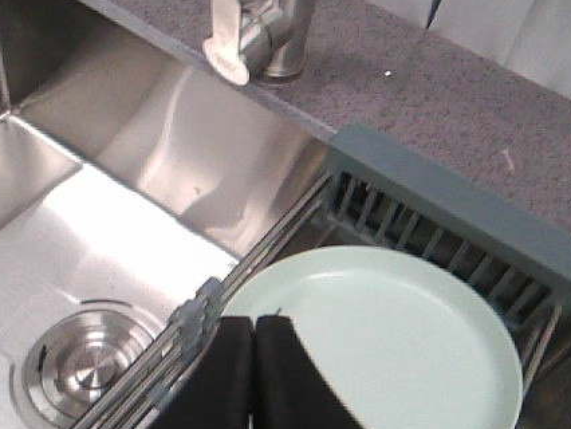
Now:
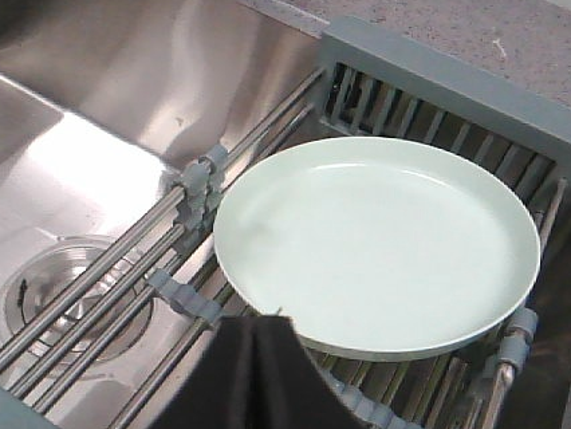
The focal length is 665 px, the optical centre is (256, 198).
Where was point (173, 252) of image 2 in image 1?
[172, 368]
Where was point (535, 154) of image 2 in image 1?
[532, 280]
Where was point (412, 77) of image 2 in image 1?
[413, 195]
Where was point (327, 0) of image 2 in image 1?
[341, 99]
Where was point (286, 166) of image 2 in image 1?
[289, 273]
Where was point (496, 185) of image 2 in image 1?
[487, 314]
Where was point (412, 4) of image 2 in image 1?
[425, 103]
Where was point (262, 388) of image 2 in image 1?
on the gripper
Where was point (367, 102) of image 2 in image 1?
[372, 208]
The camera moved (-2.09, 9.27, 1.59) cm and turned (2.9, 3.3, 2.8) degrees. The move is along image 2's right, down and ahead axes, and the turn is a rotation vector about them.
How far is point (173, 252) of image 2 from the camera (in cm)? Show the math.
Same point in image 1: (172, 368)
Lens distortion: small
With the camera's turn undone = (172, 368) rotated by (-2.9, -3.3, -2.8) degrees = (141, 411)
Disparity in y = 411 − 252 = 159 px
Pixels from centre = 411 − 198 = 213 px
Depth = (focal length × move down − pixels from centre × move ahead) / disparity = (665 × 9.27 − 213 × 1.59) / 159 = (6164.55 − 338.67) / 159 = 5825.88 / 159 = 36.6 cm
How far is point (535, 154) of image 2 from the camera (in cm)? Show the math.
Same point in image 1: (532, 280)
Lens distortion: small
With the camera's turn undone = (532, 280) rotated by (-2.9, -3.3, -2.8) degrees = (494, 300)
Disparity in y = 300 − 154 = 146 px
Pixels from centre = 300 − 198 = 102 px
Depth = (focal length × move down − pixels from centre × move ahead) / disparity = (665 × 9.27 − 102 × 1.59) / 146 = (6164.55 − 162.18) / 146 = 6002.37 / 146 = 41.1 cm
